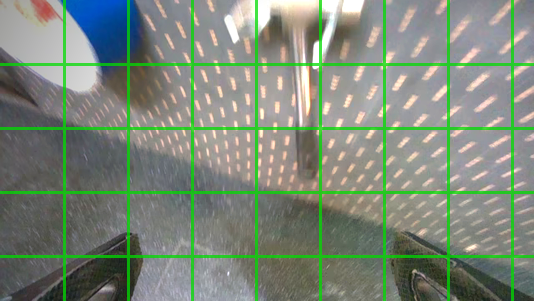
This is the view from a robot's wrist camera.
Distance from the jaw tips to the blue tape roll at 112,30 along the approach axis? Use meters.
0.12 m.
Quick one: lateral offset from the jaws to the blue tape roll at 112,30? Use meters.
Left 0.11 m.
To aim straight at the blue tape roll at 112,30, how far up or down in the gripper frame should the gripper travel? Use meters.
Up 0.06 m.
